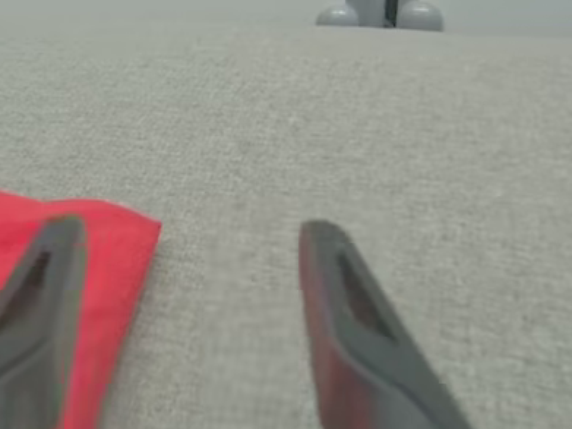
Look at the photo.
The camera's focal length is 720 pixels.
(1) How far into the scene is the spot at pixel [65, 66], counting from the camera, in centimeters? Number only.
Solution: 33.5
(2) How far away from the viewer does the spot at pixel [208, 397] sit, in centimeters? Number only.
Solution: 18.1
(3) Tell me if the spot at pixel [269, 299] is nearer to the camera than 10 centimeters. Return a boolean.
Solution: false
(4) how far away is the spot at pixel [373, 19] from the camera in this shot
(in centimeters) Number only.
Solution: 66.0
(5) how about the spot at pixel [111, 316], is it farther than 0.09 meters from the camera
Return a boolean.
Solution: true
